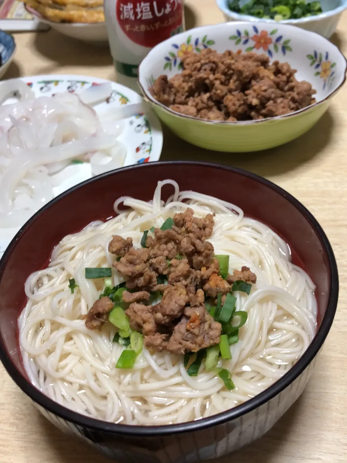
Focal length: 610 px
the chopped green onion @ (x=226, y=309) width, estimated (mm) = 7
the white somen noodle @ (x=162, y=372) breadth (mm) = 127
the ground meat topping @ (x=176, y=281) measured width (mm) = 61
